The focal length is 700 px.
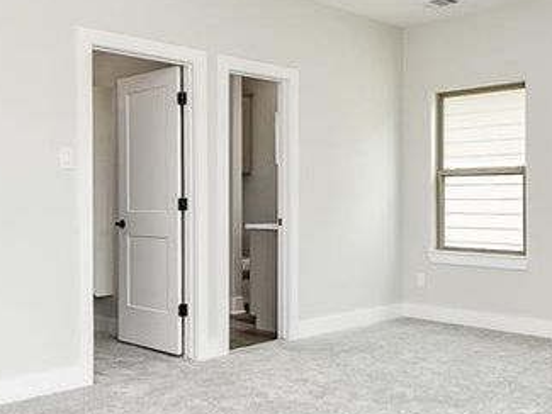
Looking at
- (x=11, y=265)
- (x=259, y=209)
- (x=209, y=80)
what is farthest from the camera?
(x=259, y=209)

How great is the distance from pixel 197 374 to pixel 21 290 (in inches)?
48.6

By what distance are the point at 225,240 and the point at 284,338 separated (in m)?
1.05

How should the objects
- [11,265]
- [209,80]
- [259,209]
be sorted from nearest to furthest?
[11,265]
[209,80]
[259,209]

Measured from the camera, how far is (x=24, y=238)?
3928mm

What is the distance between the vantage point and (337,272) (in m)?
5.96

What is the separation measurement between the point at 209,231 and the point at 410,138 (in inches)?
99.3

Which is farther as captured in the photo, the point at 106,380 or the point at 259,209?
the point at 259,209

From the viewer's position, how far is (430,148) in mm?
6420

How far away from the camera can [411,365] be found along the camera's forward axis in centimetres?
468

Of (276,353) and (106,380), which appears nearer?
(106,380)

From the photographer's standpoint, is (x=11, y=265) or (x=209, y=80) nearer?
(x=11, y=265)

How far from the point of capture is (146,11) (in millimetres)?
4501

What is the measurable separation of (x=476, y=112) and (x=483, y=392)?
9.76 ft

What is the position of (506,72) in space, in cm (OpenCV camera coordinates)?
(196, -115, 588)

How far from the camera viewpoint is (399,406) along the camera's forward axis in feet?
12.4

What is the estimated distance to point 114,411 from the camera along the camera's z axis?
3681 mm

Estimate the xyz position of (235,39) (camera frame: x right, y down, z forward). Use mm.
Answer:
(-298, -1229, 5075)

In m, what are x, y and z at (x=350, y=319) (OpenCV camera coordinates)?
(0.64, 0.96, 6.04)

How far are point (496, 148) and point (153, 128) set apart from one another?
2988 mm

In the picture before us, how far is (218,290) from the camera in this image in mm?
4986

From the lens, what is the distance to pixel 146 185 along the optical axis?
5191 mm

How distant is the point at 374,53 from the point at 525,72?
1.32m
